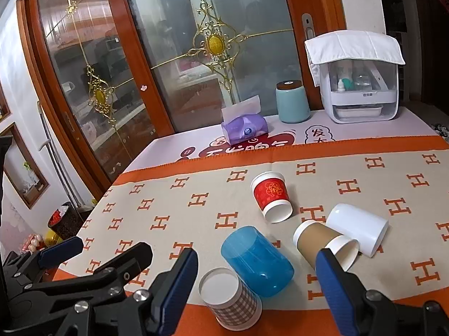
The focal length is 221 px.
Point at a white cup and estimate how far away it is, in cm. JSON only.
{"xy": [357, 229], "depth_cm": 29.6}
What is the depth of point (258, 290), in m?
0.277
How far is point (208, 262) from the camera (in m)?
0.373
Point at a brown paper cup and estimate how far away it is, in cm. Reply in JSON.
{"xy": [322, 242], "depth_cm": 28.4}
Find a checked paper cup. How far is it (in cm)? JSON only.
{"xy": [232, 302], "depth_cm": 23.1}
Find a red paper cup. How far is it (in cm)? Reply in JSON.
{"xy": [272, 194], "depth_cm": 38.9}
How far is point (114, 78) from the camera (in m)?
0.836
